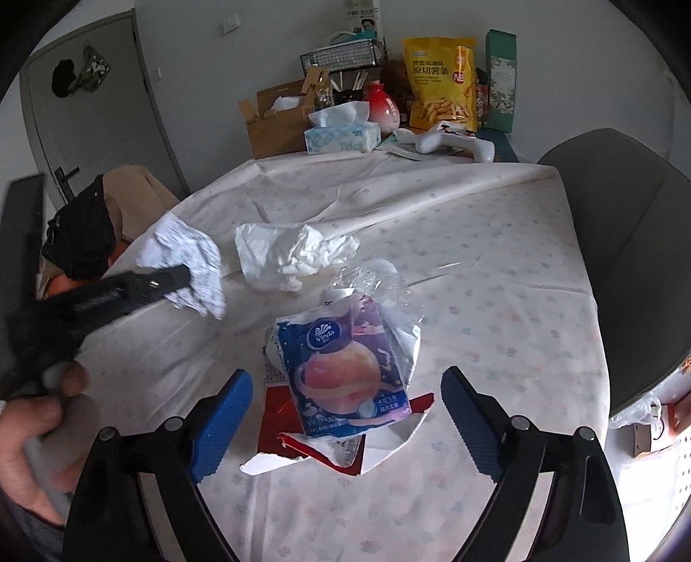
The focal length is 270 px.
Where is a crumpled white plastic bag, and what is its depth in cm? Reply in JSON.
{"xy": [293, 251], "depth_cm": 21.0}
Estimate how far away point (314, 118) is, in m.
0.456
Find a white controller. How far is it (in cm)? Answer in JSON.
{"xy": [449, 141], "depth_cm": 40.4}
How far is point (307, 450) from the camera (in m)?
0.118
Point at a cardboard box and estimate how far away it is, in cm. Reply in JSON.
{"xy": [277, 121], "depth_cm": 49.8}
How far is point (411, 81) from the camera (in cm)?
52.4
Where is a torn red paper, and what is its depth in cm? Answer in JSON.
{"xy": [280, 414], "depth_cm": 15.5}
